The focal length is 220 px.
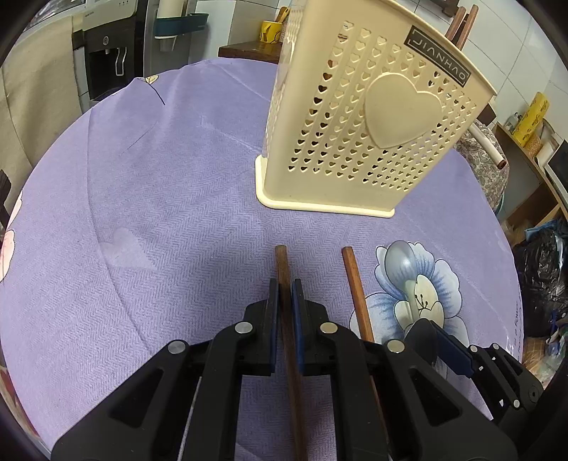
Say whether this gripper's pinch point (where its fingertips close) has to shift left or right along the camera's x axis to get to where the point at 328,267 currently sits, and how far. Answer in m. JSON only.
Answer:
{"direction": "right", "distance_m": 0.031}

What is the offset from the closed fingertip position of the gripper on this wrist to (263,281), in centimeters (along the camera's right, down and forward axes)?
(-1.2, -0.3, 0.0)

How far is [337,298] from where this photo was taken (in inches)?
5.35

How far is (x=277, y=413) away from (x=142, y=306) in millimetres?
98

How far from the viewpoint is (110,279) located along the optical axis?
0.10m

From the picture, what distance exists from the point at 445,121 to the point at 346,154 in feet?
0.25

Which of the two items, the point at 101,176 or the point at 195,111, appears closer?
the point at 101,176

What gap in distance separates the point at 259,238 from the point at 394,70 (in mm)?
131

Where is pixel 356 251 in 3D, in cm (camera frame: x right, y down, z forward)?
(5.6, 1.7, 16.1)

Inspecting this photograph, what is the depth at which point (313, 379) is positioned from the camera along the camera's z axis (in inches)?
4.09

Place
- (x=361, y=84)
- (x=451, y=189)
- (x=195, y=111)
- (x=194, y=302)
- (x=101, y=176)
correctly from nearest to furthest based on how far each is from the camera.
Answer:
(x=361, y=84) < (x=194, y=302) < (x=101, y=176) < (x=195, y=111) < (x=451, y=189)

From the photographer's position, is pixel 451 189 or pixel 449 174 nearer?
pixel 451 189

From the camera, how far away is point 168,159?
0.17m

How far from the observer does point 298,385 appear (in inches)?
3.94

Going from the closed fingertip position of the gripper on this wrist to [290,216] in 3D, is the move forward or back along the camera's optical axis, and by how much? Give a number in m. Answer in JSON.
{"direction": "forward", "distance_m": 0.034}

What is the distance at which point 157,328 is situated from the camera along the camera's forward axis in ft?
0.32

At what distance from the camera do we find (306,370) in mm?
66

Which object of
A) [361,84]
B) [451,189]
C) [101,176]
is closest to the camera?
[361,84]

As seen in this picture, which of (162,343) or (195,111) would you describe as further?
(195,111)

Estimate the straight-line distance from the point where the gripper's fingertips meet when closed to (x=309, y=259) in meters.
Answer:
0.03

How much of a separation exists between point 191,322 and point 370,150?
149 millimetres

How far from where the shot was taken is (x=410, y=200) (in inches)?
8.57

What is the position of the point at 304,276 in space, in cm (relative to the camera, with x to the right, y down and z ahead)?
(1.3, 3.0, 14.0)

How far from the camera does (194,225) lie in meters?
0.14

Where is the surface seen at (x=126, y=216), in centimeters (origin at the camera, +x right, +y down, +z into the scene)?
(-11.4, -0.9, 12.9)

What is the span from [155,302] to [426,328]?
17.0 cm

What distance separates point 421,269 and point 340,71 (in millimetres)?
172
